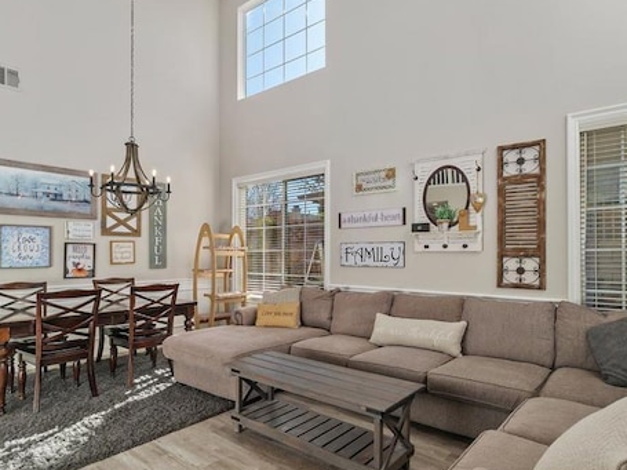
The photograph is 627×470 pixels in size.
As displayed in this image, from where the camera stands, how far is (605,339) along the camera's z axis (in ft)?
8.22

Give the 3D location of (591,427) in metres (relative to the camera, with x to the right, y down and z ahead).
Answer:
(0.84, 0.58, 1.21)

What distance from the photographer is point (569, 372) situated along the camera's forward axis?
2564 millimetres

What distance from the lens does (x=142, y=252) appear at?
5285mm

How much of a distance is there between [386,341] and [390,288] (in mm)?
829

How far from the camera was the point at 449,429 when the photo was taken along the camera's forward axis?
2.65 metres

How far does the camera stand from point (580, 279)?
303 cm

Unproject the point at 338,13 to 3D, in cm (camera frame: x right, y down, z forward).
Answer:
(29, -253, 464)

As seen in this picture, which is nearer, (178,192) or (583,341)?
(583,341)

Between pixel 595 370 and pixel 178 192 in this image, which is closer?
pixel 595 370

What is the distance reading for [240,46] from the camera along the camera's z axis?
595cm

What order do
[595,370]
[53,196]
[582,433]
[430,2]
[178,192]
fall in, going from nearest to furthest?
1. [582,433]
2. [595,370]
3. [430,2]
4. [53,196]
5. [178,192]

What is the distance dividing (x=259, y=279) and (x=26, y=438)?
10.5 feet

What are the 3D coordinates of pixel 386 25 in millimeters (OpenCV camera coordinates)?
(762, -2163, 4188)

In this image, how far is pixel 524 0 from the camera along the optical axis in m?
3.31

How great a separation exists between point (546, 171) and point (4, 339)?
14.2 ft

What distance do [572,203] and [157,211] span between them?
4668 mm

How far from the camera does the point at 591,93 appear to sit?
299 centimetres

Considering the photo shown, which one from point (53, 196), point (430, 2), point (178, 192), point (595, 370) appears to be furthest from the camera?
point (178, 192)

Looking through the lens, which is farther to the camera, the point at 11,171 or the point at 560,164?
the point at 11,171

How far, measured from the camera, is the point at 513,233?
333 cm

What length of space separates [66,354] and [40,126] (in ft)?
8.55

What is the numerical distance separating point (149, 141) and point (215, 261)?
177cm
